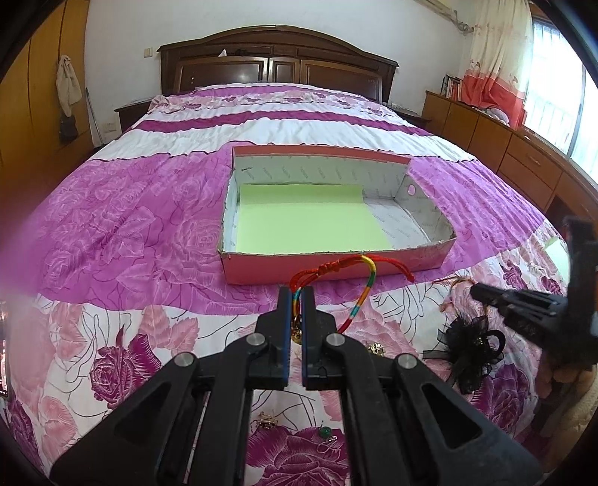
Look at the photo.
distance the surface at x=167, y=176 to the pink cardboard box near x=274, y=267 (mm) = 297
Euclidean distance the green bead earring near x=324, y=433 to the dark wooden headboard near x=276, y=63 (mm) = 1986
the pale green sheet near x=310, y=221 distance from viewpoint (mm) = 307
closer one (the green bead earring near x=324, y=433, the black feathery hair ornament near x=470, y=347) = green bead earring
